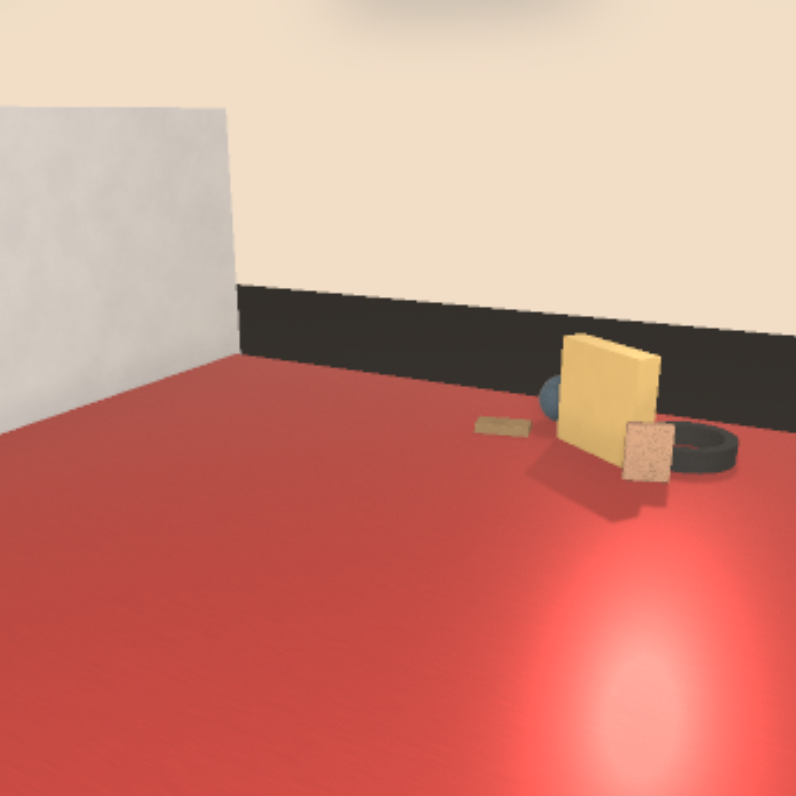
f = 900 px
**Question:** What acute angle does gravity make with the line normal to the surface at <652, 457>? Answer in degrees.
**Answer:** 90

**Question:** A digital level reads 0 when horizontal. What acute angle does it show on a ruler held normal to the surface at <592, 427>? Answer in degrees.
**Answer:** 0

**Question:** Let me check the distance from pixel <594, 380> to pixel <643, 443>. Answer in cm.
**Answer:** 9.9

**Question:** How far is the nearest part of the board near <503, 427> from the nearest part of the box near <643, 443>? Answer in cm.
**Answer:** 14.3

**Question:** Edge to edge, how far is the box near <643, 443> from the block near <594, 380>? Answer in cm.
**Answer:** 1.4

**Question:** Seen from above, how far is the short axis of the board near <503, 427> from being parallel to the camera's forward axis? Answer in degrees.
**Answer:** 15

